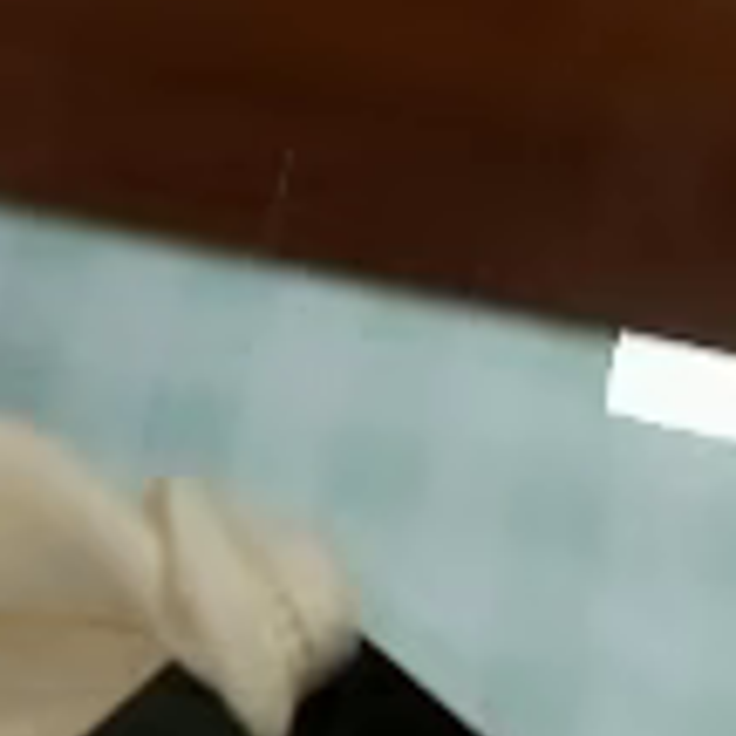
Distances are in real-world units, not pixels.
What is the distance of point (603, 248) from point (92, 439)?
22.3 cm

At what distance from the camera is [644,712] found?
0.595m

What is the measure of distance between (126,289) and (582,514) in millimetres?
205

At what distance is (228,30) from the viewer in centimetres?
61.9

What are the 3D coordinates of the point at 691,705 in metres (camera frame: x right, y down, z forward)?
(0.121, 0.126, 0.597)

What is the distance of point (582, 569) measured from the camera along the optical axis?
0.617 metres

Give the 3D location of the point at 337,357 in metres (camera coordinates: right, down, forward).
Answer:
(-0.013, -0.004, 0.640)

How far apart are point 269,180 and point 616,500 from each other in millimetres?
190

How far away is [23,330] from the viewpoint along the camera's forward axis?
2.050 feet

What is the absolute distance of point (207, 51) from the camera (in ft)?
2.040

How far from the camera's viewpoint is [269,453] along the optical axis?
2.039 ft

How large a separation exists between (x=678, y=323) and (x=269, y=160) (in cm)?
18.5

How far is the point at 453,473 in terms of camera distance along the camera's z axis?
628 mm

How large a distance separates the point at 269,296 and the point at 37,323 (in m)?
0.097

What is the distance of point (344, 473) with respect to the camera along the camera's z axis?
62.1 cm

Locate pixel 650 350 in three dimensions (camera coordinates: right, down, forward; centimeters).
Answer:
(11.7, -0.7, 66.0)

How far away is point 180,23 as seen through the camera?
618mm

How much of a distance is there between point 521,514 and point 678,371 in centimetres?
9.3
